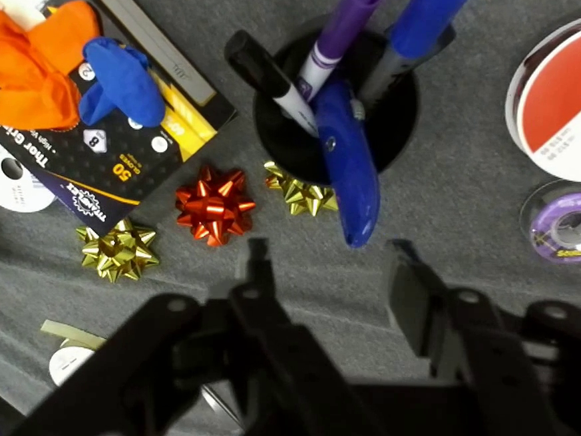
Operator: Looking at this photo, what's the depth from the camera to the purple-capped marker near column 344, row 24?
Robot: 7.9 in.
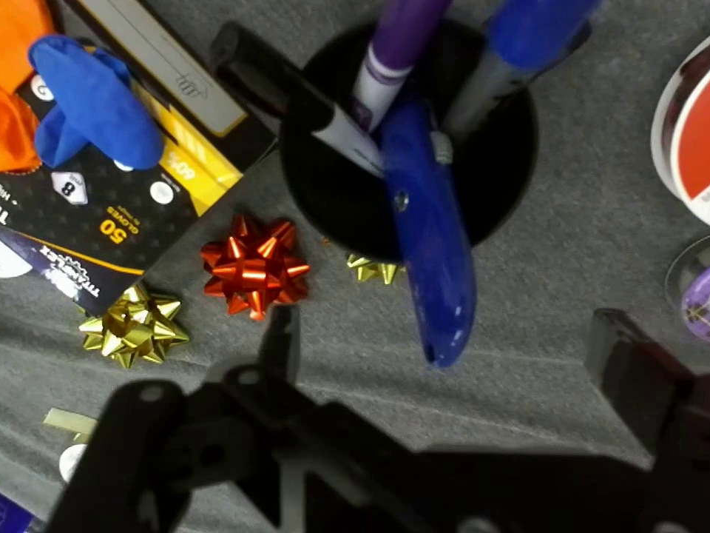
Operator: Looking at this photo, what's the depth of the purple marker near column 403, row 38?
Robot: 5.5 in.
